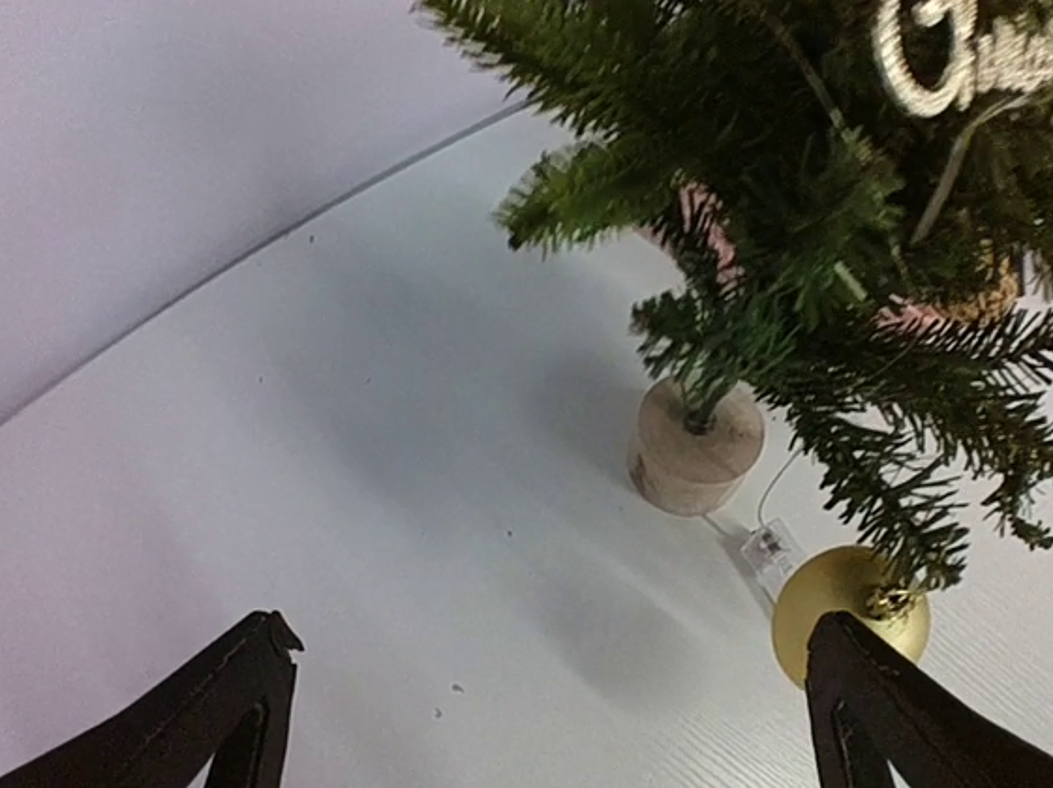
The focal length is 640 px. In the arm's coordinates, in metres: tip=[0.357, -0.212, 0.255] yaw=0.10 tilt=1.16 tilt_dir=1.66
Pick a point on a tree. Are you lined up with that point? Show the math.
Tree: pixel (699, 47)
Where the gripper would land if lowered straight down: (538, 748)
Error right in the image ≈ 0.029 m
Error up in the image ≈ 0.106 m
Image right, in the arm's axes = (cos(yaw), sin(yaw)) = (cos(0.10), sin(0.10)) = (0.995, 0.100)
Image up, in the arm's axes = (-sin(yaw), cos(yaw)) = (-0.100, 0.995)
Move = error right × image right + error up × image up = 0.029 × (0.995, 0.100) + 0.106 × (-0.100, 0.995) = (0.018, 0.108) m
Goal = tip + move = (0.357, -0.212) + (0.018, 0.108) = (0.375, -0.104) m
Length of the move = √(0.018² + 0.108²) = 0.109 m
Lined up (within 0.02 m)? 0.109 ≥ 0.02, so no
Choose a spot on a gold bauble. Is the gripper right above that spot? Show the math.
Gold bauble: pixel (845, 580)
Where the gripper would land if lowered straight down: (538, 748)
Error right in the image ≈ 0.090 m
Error up in the image ≈ 0.033 m
Image right, in the arm's axes = (cos(yaw), sin(yaw)) = (cos(0.10), sin(0.10)) = (0.995, 0.100)
Image up, in the arm's axes = (-sin(yaw), cos(yaw)) = (-0.100, 0.995)
Move = error right × image right + error up × image up = 0.090 × (0.995, 0.100) + 0.033 × (-0.100, 0.995) = (0.086, 0.042) m
Goal = tip + move = (0.357, -0.212) + (0.086, 0.042) = (0.443, -0.170) m
Length of the move = √(0.086² + 0.042²) = 0.096 m
Lined up (within 0.02 m)? 0.096 ≥ 0.02, so no
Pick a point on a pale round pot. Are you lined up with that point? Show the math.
Pale round pot: pixel (687, 473)
Where the gripper would land if lowered straight down: (538, 748)
Error right in the image ≈ 0.077 m
Error up in the image ≈ 0.140 m
Image right, in the arm's axes = (cos(yaw), sin(yaw)) = (cos(0.10), sin(0.10)) = (0.995, 0.100)
Image up, in the arm's axes = (-sin(yaw), cos(yaw)) = (-0.100, 0.995)
Move = error right × image right + error up × image up = 0.077 × (0.995, 0.100) + 0.140 × (-0.100, 0.995) = (0.063, 0.147) m
Goal = tip + move = (0.357, -0.212) + (0.063, 0.147) = (0.420, -0.065) m
Length of the move = √(0.063² + 0.147²) = 0.160 m
Lined up (within 0.02 m)? 0.160 ≥ 0.02, so no
